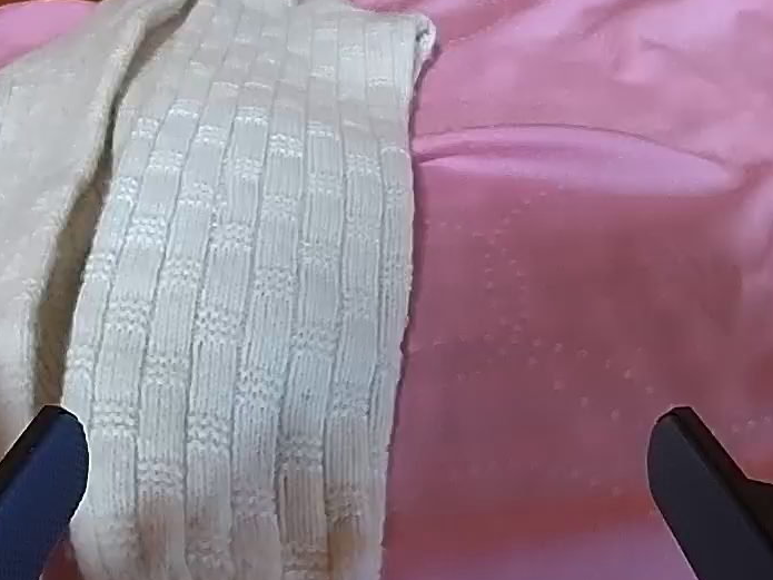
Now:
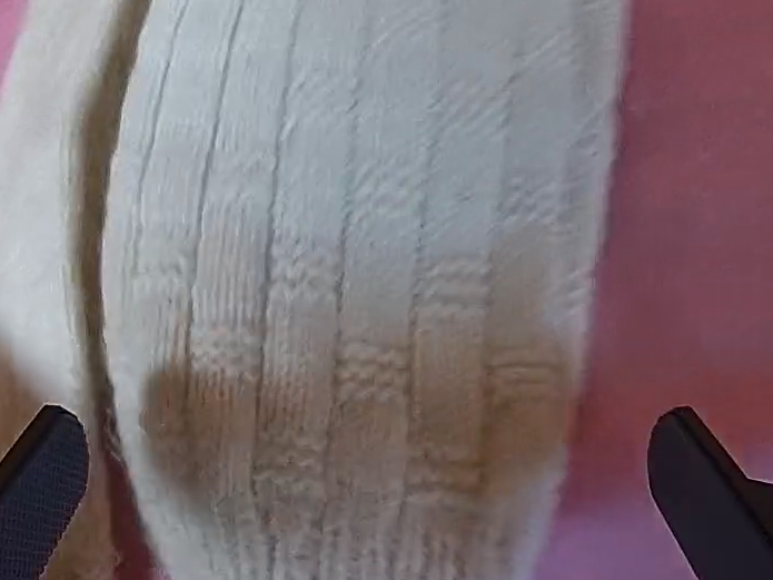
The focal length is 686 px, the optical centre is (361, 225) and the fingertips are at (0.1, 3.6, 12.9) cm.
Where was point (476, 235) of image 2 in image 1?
[315, 421]
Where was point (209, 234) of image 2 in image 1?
[147, 405]
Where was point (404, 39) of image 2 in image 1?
[273, 293]
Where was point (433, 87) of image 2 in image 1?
[290, 326]
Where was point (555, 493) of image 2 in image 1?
[378, 574]
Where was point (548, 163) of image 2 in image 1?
[358, 379]
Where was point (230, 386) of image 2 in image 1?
[168, 500]
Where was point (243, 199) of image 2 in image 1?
[169, 385]
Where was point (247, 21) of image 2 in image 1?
[169, 268]
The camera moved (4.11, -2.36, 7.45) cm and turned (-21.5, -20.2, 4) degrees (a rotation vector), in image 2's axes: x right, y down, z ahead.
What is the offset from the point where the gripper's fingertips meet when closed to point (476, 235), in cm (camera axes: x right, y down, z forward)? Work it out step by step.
Same point in image 1: (315, 421)
Lens distortion: small
With the camera's turn undone = (315, 421) rotated by (21.5, 20.2, -4) degrees = (567, 152)
Shift in x = 567 - 476 = 91 px
Pixels from centre = 567 - 361 = 206 px
Depth = (focal length × move right - pixels from centre × move ahead) / shift = (686 × 4.11 - 206 × 7.45) / 91 = (2819.46 - 1534.7) / 91 = 1284.76 / 91 = 14.1 cm
Right of the camera = (x - centre x) × depth / focal length = (476 - 361) × 14.1 / 686 = 2.4 cm
Down from the camera = (y - centre y) × depth / focal length = (235 - 225) × 14.1 / 686 = 0.2 cm
Offset = (right, down, depth) - fingertips = (2.4, 0.2, 14.1) - (0.1, 3.6, 12.9) = (2.3, -3.4, 1.2) cm
Between the fingers? no
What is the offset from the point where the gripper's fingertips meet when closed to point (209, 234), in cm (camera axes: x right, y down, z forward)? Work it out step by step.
Same point in image 1: (147, 405)
Lens distortion: noticeable, but triangulation still works here
With the camera's turn undone = (147, 405) rotated by (21.5, 20.2, -4) degrees = (404, 144)
Shift in x = 404 - 209 = 195 px
Pixels from centre = 404 - 361 = 43 px
Depth = (focal length × move right - pixels from centre × move ahead) / shift = (686 × 4.11 - 43 × 7.45) / 195 = (2819.46 - 320.35) / 195 = 2499.11 / 195 = 12.8 cm
Right of the camera = (x - centre x) × depth / focal length = (209 - 361) × 12.8 / 686 = -2.8 cm
Down from the camera = (y - centre y) × depth / focal length = (234 - 225) × 12.8 / 686 = 0.2 cm
Offset = (right, down, depth) - fingertips = (-2.8, 0.2, 12.8) - (0.1, 3.6, 12.9) = (-2.9, -3.4, -0.1) cm
Between the fingers? no
